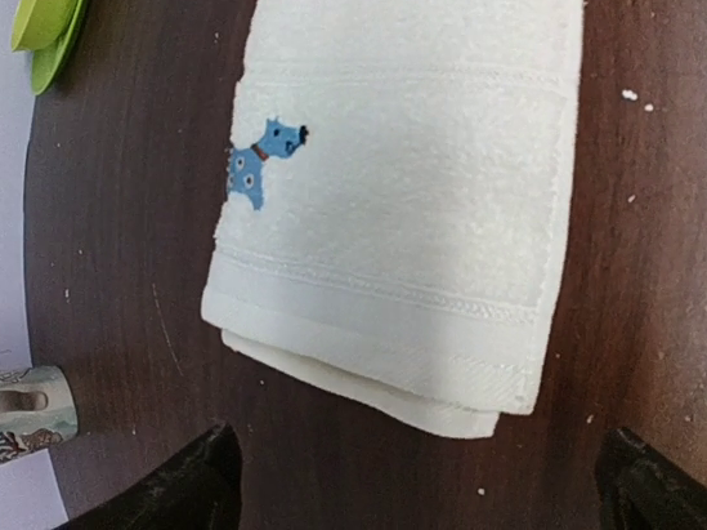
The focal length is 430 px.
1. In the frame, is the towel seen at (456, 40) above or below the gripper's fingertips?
above
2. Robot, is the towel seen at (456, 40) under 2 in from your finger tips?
no
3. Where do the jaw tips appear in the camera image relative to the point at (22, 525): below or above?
above
